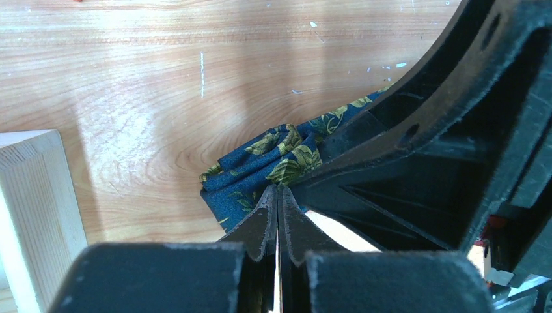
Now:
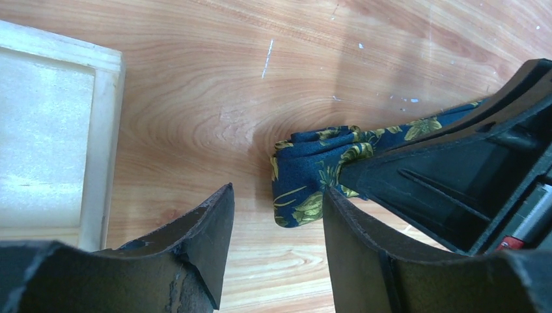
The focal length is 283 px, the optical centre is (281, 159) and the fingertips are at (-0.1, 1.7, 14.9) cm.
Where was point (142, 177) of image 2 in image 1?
[110, 221]
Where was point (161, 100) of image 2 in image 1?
[104, 148]
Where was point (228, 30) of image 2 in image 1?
[149, 59]
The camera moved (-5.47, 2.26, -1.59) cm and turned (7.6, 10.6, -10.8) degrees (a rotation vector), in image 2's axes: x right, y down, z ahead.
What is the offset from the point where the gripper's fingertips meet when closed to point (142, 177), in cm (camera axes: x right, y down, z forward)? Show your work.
Match in image 1: (110, 221)
Lens distortion: small
With the camera's turn undone = (110, 221) rotated by (-7.6, -10.6, 10.8) degrees = (6, 229)
Disparity in x = 6 - 142 = -136 px
Pixels from centre = 6 - 281 = -275 px
Depth = (focal length * move right - pixels from centre * move ahead) / disparity = (283 * (-5.47) - (-275) * (-1.59)) / (-136) = (-1548.01 - 437.25) / (-136) = -1985.26 / (-136) = 14.6 cm
Right of the camera = (x - centre x) * depth / focal length = (142 - 281) * 14.6 / 283 = -7.2 cm
Down from the camera = (y - centre y) * depth / focal length = (177 - 159) * 14.6 / 283 = 0.9 cm
Offset = (right, down, depth) - fingertips = (-7.2, 0.9, 14.6) - (-0.1, 1.7, 14.9) = (-7.1, -0.8, -0.3) cm
Between the fingers? no
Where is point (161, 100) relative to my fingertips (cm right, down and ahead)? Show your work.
Match in image 1: (104, 148)
Lens distortion: small
With the camera's turn undone = (104, 148) rotated by (-7.6, -10.6, 10.8) degrees = (25, 143)
Disparity in x = 25 - 161 = -136 px
Pixels from centre = 25 - 281 = -256 px
Depth = (focal length * move right - pixels from centre * move ahead) / disparity = (283 * (-5.47) - (-256) * (-1.59)) / (-136) = (-1548.01 - 407.04) / (-136) = -1955.05 / (-136) = 14.4 cm
Right of the camera = (x - centre x) * depth / focal length = (161 - 281) * 14.4 / 283 = -6.1 cm
Down from the camera = (y - centre y) * depth / focal length = (100 - 159) * 14.4 / 283 = -3.0 cm
Offset = (right, down, depth) - fingertips = (-6.1, -3.0, 14.4) - (-0.1, 1.7, 14.9) = (-6.0, -4.7, -0.5) cm
Between the fingers? no
